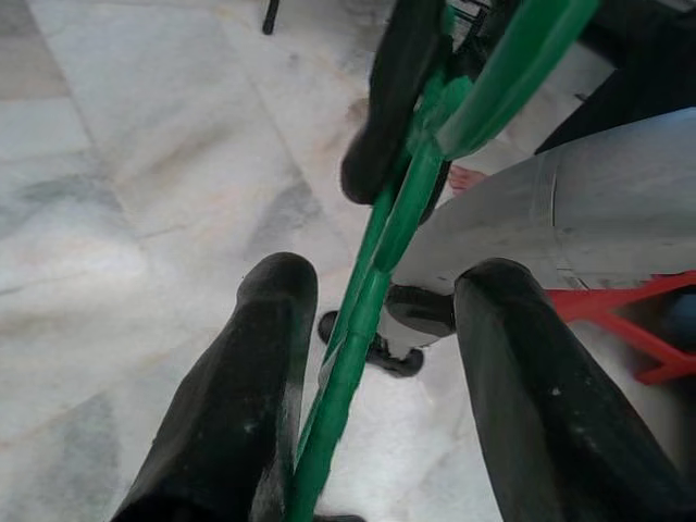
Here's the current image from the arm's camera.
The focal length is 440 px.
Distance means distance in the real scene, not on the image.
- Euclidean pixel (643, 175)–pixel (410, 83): 6.6 inches
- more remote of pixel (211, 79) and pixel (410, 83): pixel (211, 79)
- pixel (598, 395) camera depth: 2.5 inches
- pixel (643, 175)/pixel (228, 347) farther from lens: pixel (643, 175)
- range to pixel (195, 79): 33.5 inches
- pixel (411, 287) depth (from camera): 14.6 inches
